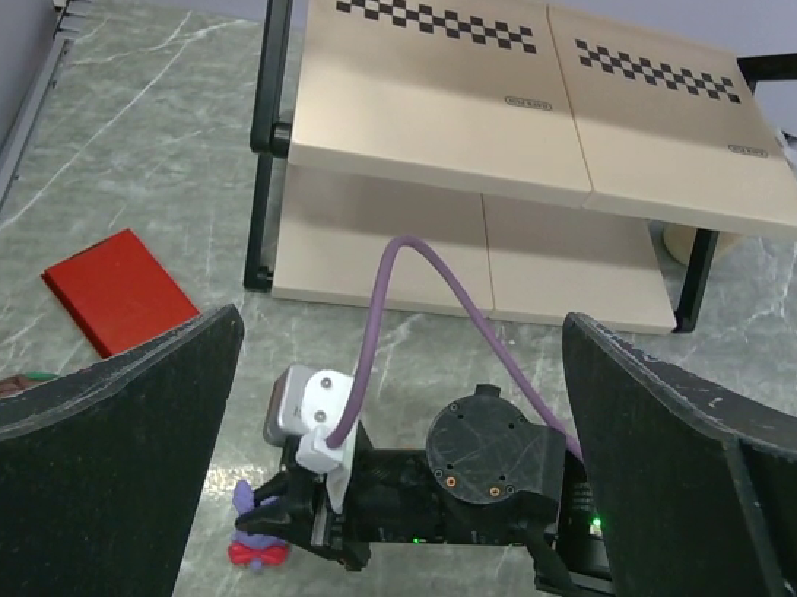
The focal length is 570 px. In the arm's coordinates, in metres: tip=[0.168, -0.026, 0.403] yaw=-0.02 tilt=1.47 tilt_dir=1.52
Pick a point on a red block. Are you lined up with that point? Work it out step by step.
Red block: at (114, 288)
Spot straight below the gripper: (307, 470)
Gap right in the image ≈ -0.169 m
Gap up in the image ≈ 0.181 m
Image right, in the arm's axes = (cos(yaw), sin(yaw)) = (cos(-0.02), sin(-0.02)) = (1.000, -0.020)
Image up, in the arm's axes = (-sin(yaw), cos(yaw)) = (0.020, 1.000)
Move = gap right * image right + gap up * image up = -0.169 * (1.000, -0.020) + 0.181 * (0.020, 1.000) = (-0.165, 0.184) m
New position = tip + move = (0.168, -0.026) + (-0.165, 0.184) = (0.003, 0.158) m
Length of the move = sqrt((-0.165)^2 + 0.184^2) = 0.247 m
Lined up (within 0.02 m)? 0.247 >= 0.02, so no
